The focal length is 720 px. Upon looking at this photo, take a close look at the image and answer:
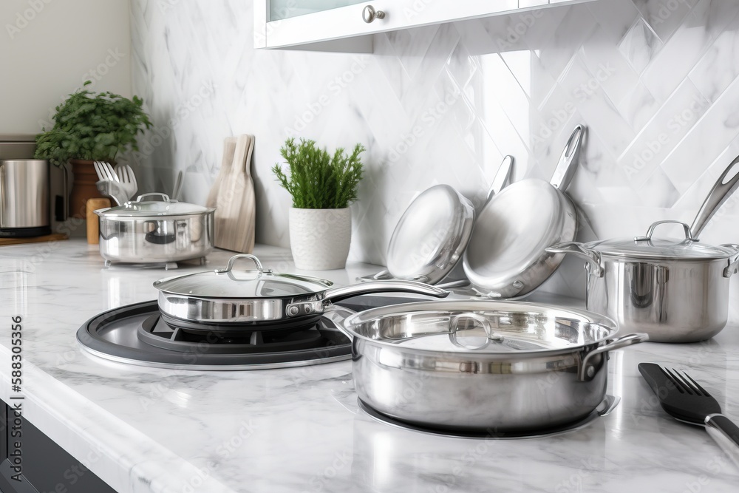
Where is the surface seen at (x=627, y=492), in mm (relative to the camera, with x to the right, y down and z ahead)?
(186, 177, 518)

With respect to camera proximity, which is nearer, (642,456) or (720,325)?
(642,456)

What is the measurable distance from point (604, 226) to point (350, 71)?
0.75 meters

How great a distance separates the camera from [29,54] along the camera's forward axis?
91.0 inches

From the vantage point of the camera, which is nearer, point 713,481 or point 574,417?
point 713,481

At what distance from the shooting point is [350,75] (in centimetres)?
169

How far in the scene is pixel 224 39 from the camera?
2098mm

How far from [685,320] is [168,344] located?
67 cm

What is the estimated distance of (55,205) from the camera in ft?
7.57

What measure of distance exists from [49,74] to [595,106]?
1862mm

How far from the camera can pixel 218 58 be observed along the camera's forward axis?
214cm

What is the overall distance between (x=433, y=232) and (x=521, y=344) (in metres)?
0.61

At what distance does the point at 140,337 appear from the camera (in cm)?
98

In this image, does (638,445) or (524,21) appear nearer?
(638,445)

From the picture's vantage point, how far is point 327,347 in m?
0.92

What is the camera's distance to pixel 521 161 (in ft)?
4.36

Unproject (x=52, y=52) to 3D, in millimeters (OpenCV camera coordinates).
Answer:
(-1040, -637, 2359)

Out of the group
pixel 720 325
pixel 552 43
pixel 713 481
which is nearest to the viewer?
pixel 713 481

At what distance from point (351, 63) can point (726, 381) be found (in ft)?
3.75

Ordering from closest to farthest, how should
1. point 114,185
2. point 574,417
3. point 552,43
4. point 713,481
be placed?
point 713,481 → point 574,417 → point 552,43 → point 114,185

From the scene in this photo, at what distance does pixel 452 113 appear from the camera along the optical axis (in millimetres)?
1451

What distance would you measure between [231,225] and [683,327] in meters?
1.29

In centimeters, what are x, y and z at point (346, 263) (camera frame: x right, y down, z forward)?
(-5, 4, 171)
